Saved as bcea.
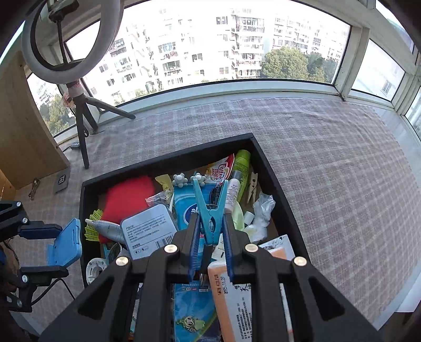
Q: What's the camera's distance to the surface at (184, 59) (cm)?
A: 34.0 centimeters, roughly.
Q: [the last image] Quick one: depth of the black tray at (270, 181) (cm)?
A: Approximately 23.4 centimeters.
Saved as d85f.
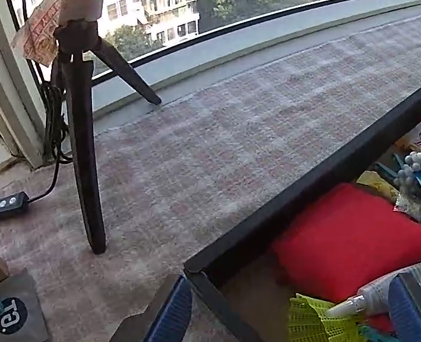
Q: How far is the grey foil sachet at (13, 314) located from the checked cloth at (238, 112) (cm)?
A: My estimate is 31.2 centimeters.
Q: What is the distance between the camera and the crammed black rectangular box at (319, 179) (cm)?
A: Looks like 28.1 centimeters.
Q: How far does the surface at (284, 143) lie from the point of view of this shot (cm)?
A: I'd estimate 37.1 centimeters.
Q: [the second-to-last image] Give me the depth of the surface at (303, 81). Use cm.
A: 41.9 centimeters, roughly.
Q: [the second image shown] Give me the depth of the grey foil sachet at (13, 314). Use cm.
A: I'd estimate 27.2 centimeters.
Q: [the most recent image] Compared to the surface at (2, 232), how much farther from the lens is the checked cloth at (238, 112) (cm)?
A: Roughly 7.6 centimeters farther from the camera.
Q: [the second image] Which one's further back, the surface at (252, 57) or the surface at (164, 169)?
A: My answer is the surface at (252, 57).
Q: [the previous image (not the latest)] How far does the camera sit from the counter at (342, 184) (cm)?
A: About 26.1 centimeters.
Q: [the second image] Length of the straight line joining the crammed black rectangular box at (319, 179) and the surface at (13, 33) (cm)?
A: Roughly 31.5 centimeters in a straight line.
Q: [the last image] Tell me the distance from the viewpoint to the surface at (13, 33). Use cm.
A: Approximately 29.9 centimeters.
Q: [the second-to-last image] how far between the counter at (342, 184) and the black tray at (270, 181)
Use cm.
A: Somewhere around 19.1 centimeters.
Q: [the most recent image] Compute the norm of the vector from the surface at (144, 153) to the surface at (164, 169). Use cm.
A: Just about 3.3 centimeters.
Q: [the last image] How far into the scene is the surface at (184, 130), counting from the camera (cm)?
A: 39.3 centimeters.
